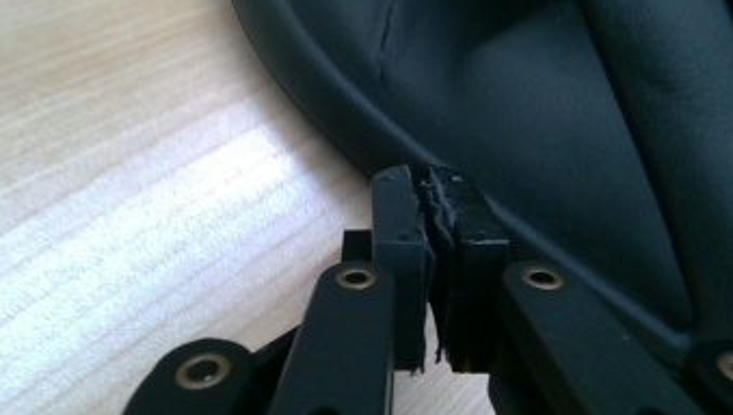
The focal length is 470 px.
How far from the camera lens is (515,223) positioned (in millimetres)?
112

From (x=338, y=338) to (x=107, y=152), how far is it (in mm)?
80

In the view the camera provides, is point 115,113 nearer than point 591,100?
Yes

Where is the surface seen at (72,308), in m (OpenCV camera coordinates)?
(-0.062, 0.021, 0.099)

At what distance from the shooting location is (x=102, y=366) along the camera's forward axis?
98 millimetres

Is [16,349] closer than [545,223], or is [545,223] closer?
[16,349]

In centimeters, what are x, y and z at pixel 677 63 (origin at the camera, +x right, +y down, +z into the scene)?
(5.8, -2.7, 8.6)

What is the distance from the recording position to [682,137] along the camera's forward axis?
8.9 cm

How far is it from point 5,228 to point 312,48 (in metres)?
0.08

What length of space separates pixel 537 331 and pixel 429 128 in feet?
0.20

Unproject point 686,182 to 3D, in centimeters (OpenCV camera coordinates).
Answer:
(6.3, -0.5, 9.1)

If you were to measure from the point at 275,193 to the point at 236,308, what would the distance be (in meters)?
0.03

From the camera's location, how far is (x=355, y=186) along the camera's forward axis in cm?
12.1

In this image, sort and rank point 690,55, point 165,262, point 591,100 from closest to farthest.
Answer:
point 690,55
point 165,262
point 591,100

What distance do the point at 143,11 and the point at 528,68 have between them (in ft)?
0.36

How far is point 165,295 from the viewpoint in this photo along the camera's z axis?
105 millimetres

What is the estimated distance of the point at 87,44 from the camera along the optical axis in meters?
0.12

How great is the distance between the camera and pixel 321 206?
0.12 metres

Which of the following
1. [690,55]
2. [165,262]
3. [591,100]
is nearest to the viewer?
[690,55]

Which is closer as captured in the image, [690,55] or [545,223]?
[690,55]

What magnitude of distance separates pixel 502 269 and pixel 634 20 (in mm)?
53

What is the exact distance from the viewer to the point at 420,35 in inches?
4.87

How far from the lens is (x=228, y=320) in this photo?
107mm
